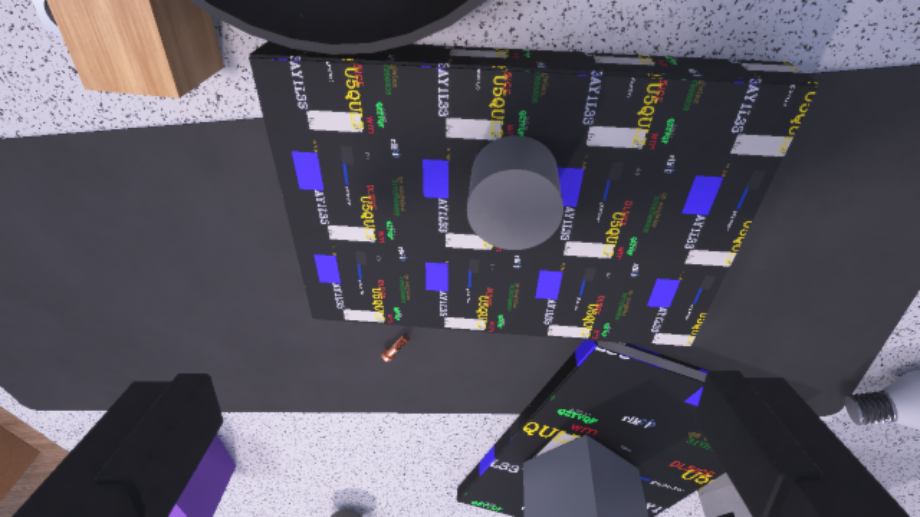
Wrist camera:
(1) Quick check: fingertips to the bolt at (394, 348), along the approach axis, how far? In m, please.
Solution: 0.151 m
(2) Need the left-right offset of point (239, 361) wrt the fingertips. In m, please.
Solution: 0.144 m to the left
(3) Q: in the end effector's frame, how should the end effector translate to align with the cube at (582, 483)? In m, please.
Solution: 0.076 m to the right; 0.178 m down
